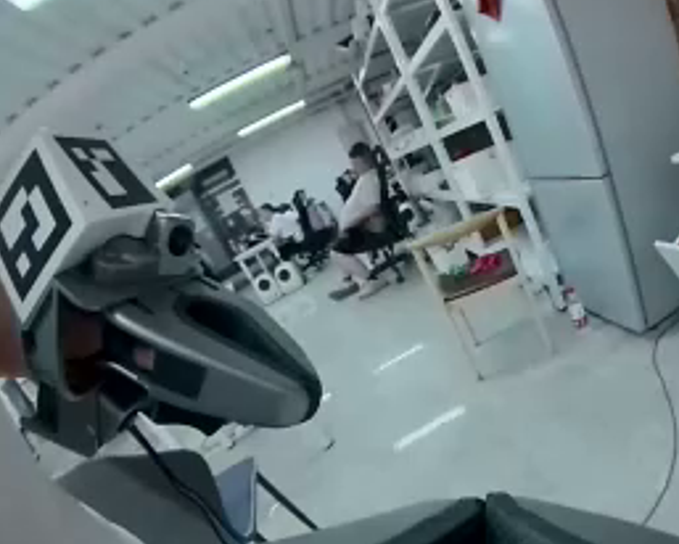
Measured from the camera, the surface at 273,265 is seventeen feet away.
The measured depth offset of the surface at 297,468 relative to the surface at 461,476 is two feet.
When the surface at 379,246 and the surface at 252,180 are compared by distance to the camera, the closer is the surface at 379,246.
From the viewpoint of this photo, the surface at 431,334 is eight feet away.
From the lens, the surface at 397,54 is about eight feet away.
